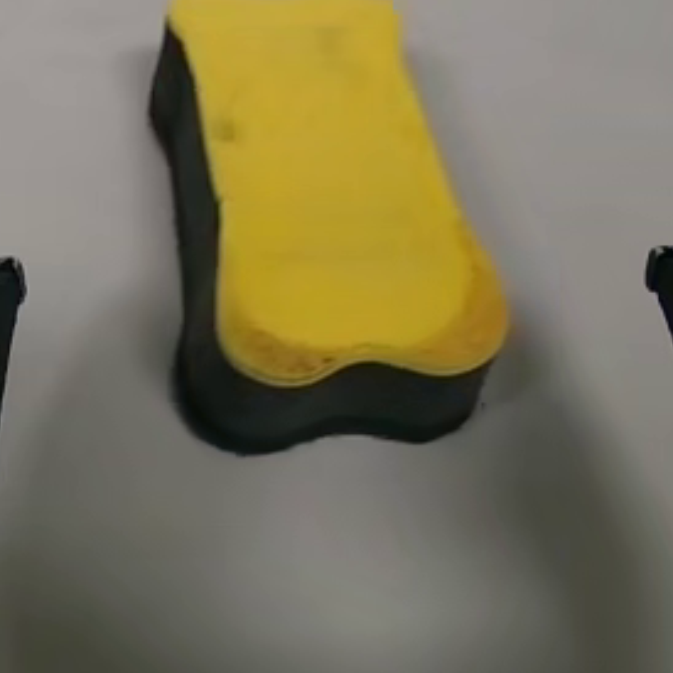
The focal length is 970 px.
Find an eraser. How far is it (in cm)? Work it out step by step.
Location: (320, 195)
Edges: (177, 228), (459, 203)
Apparent span = √((459 − 177)² + (228 − 203)²) = 283 px
Actual span ≈ 3.6 cm
Distance from the camera = focal length × actual span ÷ apparent span = 970 × 3.6 ÷ 283 = 12.3 cm
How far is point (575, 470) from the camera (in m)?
0.12
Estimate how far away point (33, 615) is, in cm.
10.0
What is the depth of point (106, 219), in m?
0.14
